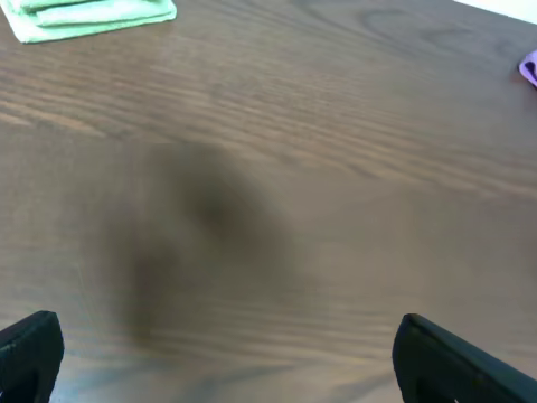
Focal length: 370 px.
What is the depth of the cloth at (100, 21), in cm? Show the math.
Actual span ≈ 14.9 cm
Endpoints: (8, 21), (165, 21)
Apparent span = 165 - 8 = 157 px
Distance from the camera = focal length · actual span / apparent span = 370 · 14.9 / 157 = 35.1 cm
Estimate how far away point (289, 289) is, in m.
0.304
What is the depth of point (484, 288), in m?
0.357
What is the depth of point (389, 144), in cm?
40.2
